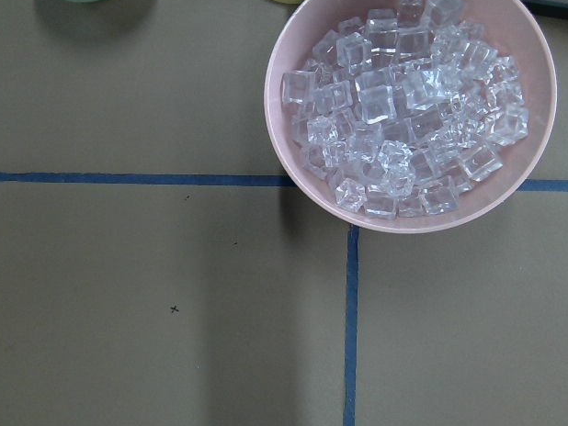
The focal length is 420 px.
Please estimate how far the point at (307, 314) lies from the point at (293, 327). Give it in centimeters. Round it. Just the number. 2
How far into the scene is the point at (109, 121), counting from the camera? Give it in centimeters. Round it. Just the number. 43
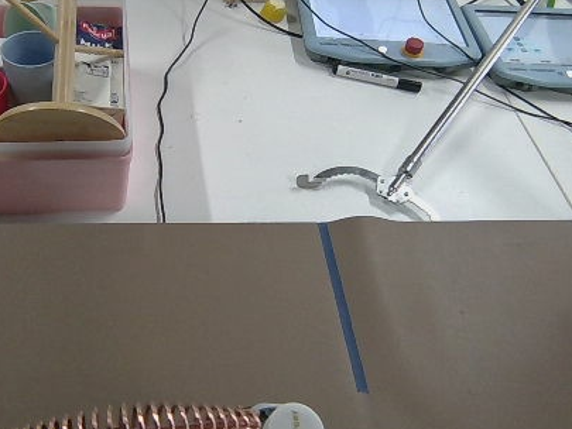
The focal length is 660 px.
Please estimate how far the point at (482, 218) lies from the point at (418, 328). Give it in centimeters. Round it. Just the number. 31
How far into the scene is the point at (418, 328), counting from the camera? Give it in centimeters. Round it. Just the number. 65
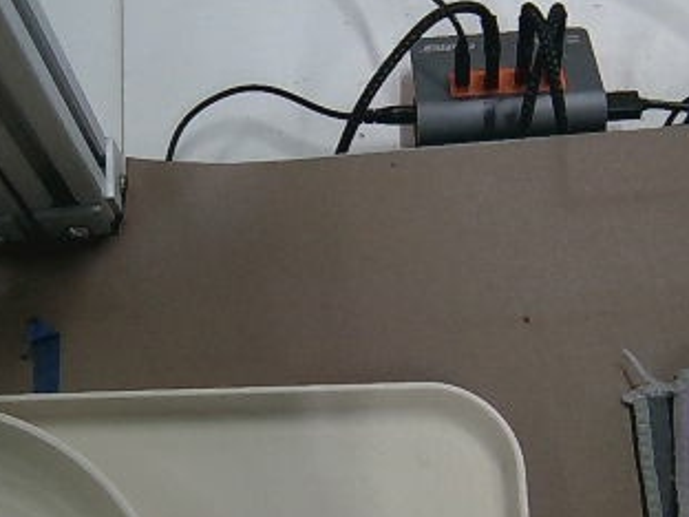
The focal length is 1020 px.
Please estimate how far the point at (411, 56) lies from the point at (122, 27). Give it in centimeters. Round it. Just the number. 17
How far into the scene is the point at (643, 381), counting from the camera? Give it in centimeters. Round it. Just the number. 38
